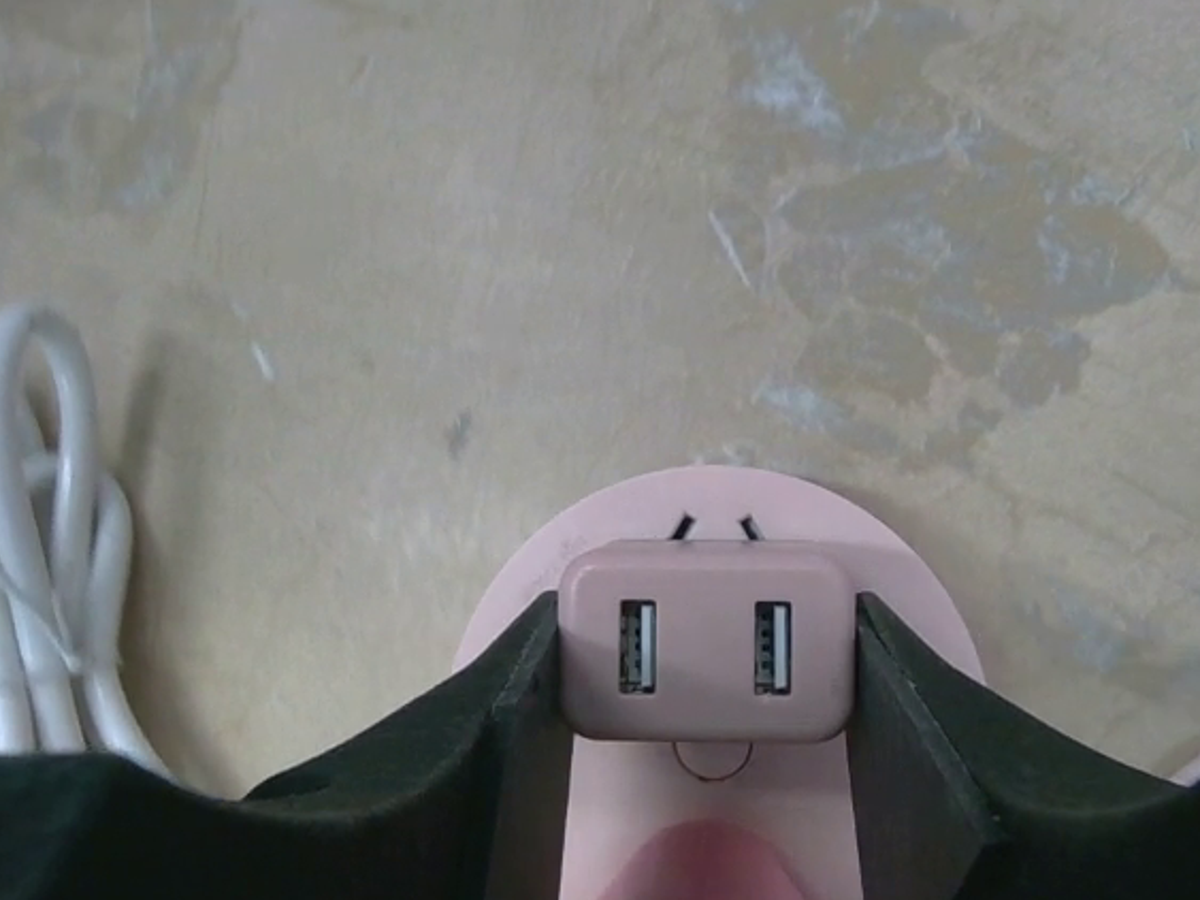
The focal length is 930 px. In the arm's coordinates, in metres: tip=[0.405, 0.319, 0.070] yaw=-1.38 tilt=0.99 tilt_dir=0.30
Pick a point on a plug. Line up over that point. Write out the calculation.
Plug: at (704, 623)
Where the gripper would land: (712, 628)
Offset right in the image ≈ 0.002 m
Offset up in the image ≈ 0.001 m
Image right, in the arm's axes = (cos(yaw), sin(yaw)) = (cos(-1.38), sin(-1.38)) = (0.190, -0.982)
Image up, in the arm's axes = (-sin(yaw), cos(yaw)) = (0.982, 0.190)
Move = offset right × image right + offset up × image up = 0.002 × (0.190, -0.982) + 0.001 × (0.982, 0.190) = (0.001, -0.002) m
Target = tip + move = (0.405, 0.319) + (0.001, -0.002) = (0.406, 0.317) m
Length of the move = √(0.001² + (-0.002)²) = 0.002 m
Already lined up (within 0.02 m)? 0.002 < 0.02, so yes
